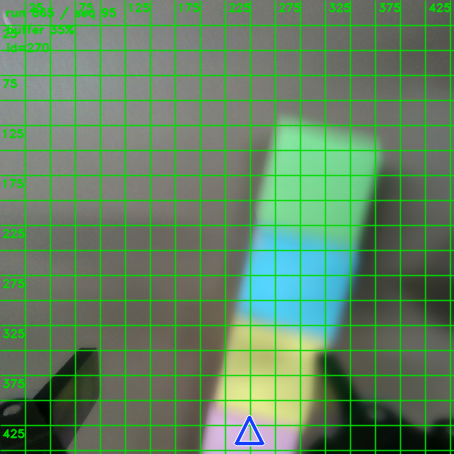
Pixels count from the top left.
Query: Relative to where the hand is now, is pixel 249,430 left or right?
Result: right
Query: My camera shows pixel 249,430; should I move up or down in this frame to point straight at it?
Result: down
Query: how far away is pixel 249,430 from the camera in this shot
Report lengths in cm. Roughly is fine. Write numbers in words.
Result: twenty-four centimetres
